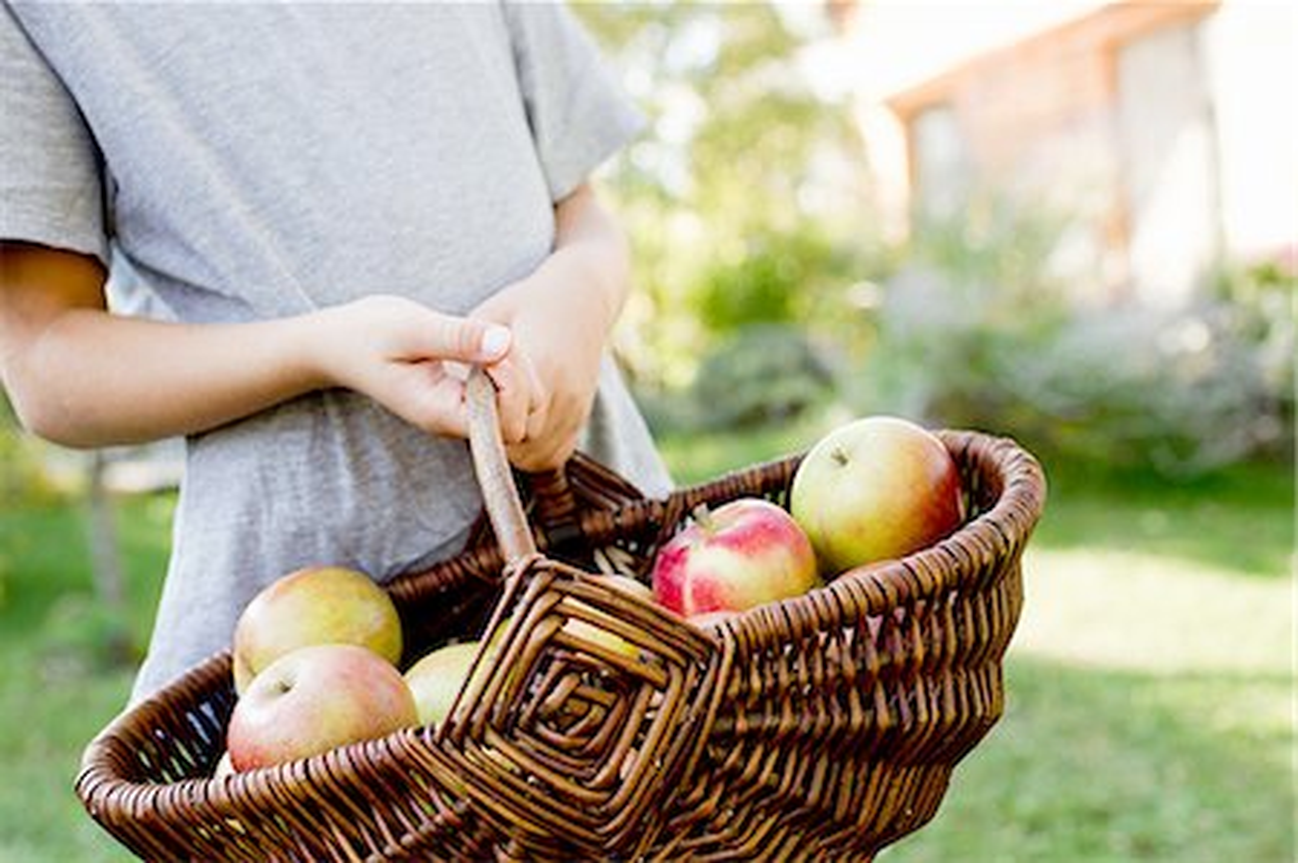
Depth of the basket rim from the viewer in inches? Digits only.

40.1

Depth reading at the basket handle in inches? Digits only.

42.1

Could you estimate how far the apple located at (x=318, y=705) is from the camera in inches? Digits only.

41.8

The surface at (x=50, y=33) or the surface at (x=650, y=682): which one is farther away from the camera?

surface at (x=50, y=33)

